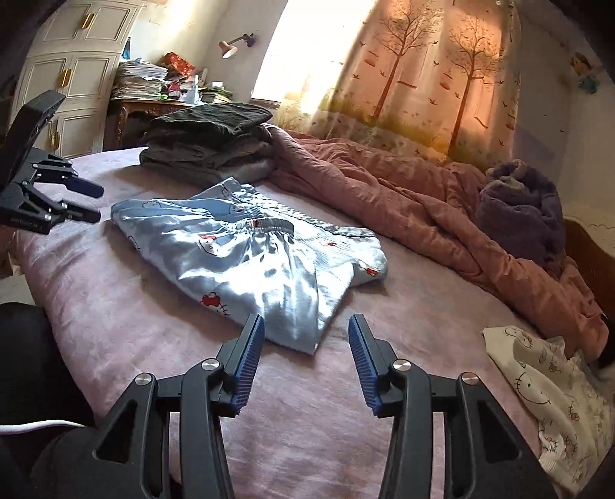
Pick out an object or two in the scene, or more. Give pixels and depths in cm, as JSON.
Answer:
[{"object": "pink bed", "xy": [115, 307], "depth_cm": 13.8}, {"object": "light blue pants", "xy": [250, 261], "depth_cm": 21.1}]

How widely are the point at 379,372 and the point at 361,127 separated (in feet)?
4.887

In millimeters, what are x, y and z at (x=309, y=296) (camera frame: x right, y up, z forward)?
(2, -30, 189)

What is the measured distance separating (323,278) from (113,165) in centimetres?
61.0

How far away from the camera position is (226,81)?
1405 mm

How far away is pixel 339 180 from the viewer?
0.528m

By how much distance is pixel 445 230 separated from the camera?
49.9 cm

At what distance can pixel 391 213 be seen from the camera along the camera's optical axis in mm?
486

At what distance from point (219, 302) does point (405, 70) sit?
62.05 inches

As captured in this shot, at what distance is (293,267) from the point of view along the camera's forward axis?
0.213 meters

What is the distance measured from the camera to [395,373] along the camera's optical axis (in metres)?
0.072

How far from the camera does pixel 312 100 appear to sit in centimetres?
123.5

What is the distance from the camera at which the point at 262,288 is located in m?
0.179

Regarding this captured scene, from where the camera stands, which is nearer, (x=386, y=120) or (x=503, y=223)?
(x=503, y=223)

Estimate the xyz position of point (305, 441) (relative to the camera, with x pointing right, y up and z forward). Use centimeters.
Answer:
(-0.1, -10.4, 10.6)

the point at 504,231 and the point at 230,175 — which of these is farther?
the point at 504,231

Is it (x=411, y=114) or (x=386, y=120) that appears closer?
(x=411, y=114)

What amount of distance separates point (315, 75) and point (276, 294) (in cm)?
153.5
